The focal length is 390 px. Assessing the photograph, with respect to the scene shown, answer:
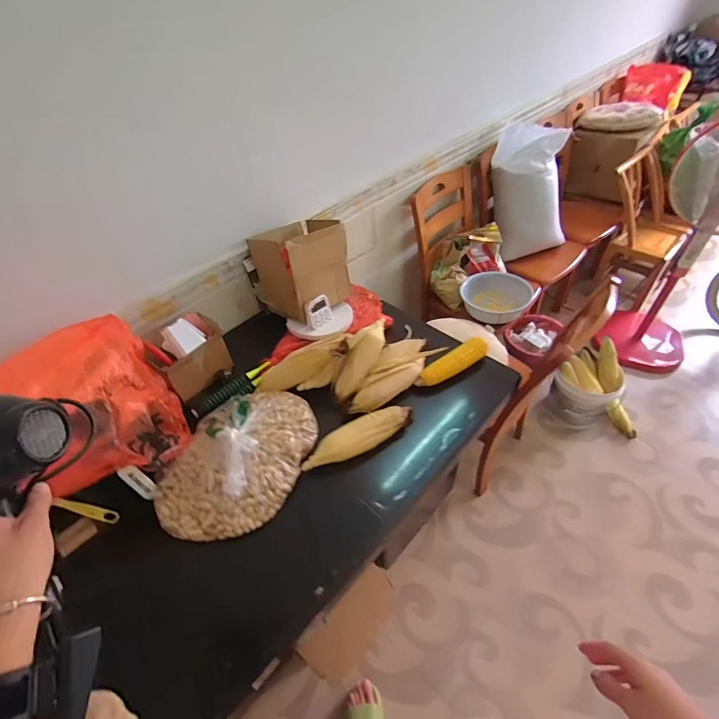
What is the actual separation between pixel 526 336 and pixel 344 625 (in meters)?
1.33

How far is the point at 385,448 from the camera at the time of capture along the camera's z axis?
35.95 inches

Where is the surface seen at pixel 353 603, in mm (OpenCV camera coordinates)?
(-18, 776, 1235)

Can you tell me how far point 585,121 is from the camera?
6.451ft

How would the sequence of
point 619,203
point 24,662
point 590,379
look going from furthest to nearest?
point 619,203, point 590,379, point 24,662

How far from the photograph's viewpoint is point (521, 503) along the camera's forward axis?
4.671ft

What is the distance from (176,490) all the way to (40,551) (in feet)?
1.59

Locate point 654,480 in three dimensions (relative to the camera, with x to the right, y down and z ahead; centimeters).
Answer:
(111.4, 45.6, 147.0)

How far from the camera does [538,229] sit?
173.0cm

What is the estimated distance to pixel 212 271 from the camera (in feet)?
3.56

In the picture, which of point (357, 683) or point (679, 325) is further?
point (679, 325)

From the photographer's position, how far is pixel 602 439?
1.56 meters

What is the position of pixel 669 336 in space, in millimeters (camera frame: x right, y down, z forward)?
(1622, -122, 2033)

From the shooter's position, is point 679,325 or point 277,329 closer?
point 277,329

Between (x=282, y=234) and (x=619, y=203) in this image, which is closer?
(x=282, y=234)

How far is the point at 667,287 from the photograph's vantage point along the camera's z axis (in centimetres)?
174.5

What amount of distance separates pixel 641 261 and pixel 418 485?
187.8 centimetres

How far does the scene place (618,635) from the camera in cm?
120.1

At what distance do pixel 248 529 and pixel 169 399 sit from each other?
373 millimetres

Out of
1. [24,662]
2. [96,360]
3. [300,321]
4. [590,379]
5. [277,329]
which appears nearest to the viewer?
[24,662]

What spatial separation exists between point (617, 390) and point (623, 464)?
0.944 feet

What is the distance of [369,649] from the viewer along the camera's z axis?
1.19m

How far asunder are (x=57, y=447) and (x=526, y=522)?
1467 mm
